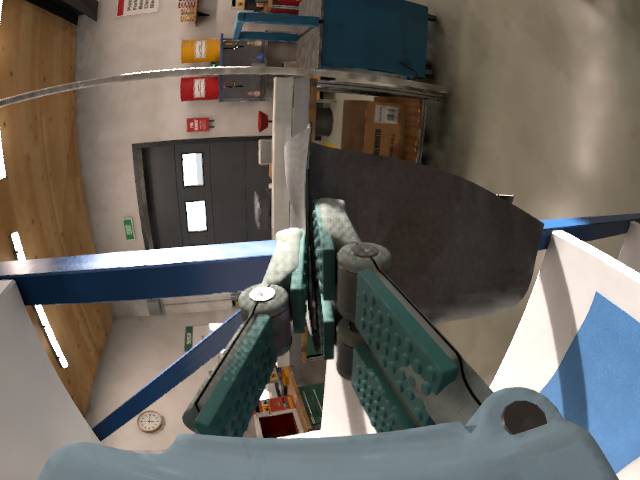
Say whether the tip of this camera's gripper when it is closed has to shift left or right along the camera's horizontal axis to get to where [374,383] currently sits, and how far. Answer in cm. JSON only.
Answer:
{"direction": "right", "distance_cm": 1.8}

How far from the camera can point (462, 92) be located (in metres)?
1.711

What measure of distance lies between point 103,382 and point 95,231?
81.95 inches

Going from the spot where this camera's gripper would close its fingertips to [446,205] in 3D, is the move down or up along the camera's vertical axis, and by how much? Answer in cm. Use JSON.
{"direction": "up", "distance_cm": 3.0}

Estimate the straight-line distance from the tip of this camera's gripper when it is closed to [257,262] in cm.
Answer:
15.9

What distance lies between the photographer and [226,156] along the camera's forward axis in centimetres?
436.0

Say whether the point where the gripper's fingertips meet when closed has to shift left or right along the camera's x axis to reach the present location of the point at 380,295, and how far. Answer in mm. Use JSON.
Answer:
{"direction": "right", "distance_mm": 17}

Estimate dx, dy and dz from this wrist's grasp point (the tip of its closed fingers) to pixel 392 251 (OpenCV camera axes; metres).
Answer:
(0.043, -0.003, 0.048)

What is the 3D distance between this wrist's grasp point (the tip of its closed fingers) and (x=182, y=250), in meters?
0.195

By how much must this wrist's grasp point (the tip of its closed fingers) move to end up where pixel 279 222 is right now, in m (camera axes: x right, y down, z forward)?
(-0.232, -0.112, 1.767)

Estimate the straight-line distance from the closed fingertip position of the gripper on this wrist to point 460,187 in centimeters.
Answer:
10.9

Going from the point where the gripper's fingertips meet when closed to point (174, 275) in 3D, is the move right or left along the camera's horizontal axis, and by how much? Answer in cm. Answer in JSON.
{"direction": "left", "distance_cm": 12.2}

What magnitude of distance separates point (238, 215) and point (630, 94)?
4.669 m

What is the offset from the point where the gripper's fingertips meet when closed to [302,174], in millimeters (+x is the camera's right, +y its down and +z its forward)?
(-4, -37, 3)

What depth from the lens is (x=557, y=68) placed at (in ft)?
3.462

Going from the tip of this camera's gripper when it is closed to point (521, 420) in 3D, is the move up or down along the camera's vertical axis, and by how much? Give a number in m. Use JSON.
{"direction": "down", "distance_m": 0.017}

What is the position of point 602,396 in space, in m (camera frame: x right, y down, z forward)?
(0.386, 0.214, 0.293)

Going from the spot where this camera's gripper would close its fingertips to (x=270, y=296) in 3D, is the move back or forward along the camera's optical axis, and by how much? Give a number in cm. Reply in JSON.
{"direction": "back", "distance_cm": 3.8}

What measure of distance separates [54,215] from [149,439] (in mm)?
2645

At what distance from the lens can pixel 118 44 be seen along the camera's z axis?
3.054 meters
